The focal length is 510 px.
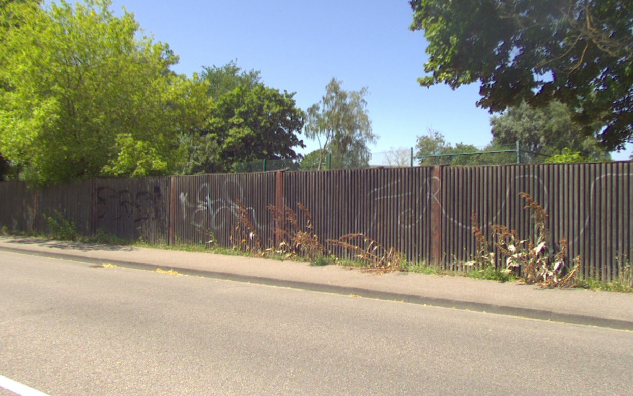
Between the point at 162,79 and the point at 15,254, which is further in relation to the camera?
the point at 162,79

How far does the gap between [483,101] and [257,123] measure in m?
51.2

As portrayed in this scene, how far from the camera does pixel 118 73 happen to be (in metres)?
17.9

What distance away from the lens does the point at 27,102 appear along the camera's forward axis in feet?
51.8

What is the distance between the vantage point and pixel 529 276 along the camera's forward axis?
899 centimetres

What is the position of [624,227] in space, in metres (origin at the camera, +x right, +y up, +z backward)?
(4.99, -0.45, -8.46)

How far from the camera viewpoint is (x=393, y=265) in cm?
1059

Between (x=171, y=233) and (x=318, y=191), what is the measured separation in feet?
17.3

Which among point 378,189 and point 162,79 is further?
point 162,79

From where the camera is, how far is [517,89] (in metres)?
16.8

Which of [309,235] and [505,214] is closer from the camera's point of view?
[505,214]

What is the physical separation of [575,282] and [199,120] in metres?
15.3

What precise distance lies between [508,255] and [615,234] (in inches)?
67.5

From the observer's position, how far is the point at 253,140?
211ft

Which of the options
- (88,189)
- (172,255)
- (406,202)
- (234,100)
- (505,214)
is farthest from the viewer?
(234,100)

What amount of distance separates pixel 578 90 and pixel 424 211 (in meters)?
8.72

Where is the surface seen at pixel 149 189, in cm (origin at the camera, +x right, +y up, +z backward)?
(-511, 25, -1531)

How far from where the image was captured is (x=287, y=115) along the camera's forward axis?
68.1m

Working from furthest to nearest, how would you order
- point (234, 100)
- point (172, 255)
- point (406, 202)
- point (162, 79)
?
point (234, 100)
point (162, 79)
point (172, 255)
point (406, 202)

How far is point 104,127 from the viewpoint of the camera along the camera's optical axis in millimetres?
15856

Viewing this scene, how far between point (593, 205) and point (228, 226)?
8.41 metres

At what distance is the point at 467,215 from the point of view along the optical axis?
388 inches

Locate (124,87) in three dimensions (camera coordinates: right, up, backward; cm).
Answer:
(-657, 365, -1707)
